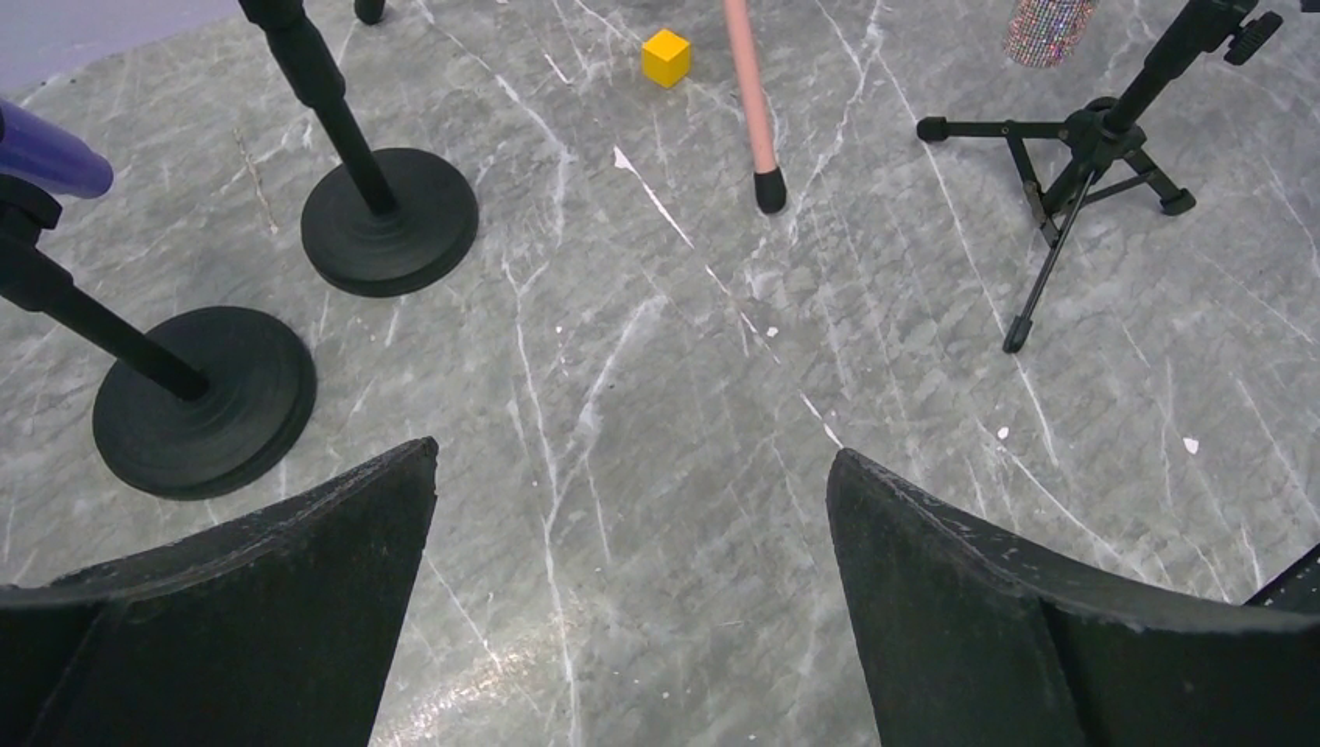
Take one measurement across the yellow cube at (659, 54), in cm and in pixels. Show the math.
Real size: about 3.6 cm
Endpoints: (643, 45), (687, 70)
Size in pixels = sqrt((687 - 643)^2 + (70 - 45)^2) = 51 px
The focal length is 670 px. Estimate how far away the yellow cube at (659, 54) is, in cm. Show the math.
Depth = focal length * real size / size in pixels = 670 * 3.6 / 51 = 47.3 cm
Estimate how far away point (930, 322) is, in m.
0.410
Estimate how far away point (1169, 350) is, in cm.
40.3
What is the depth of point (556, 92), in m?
0.488
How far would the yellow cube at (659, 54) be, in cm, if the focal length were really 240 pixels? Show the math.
Depth = focal length * real size / size in pixels = 240 * 3.6 / 51 = 16.9 cm
